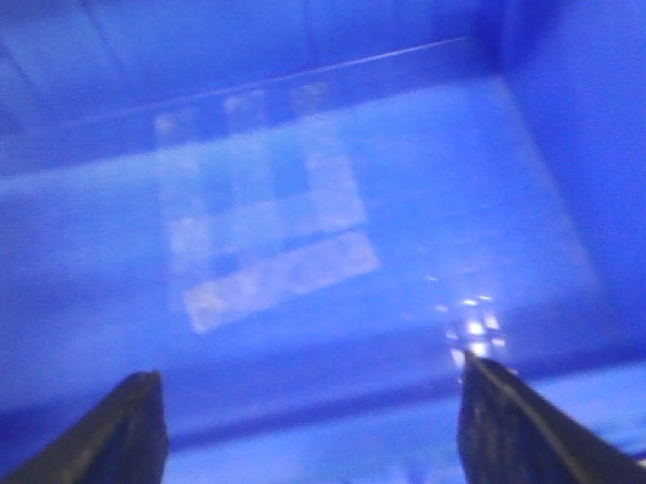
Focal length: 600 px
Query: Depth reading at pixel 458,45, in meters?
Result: 0.460
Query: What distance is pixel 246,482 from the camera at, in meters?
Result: 0.177
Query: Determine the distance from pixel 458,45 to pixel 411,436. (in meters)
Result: 0.356
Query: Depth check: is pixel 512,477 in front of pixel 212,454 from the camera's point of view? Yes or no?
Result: yes
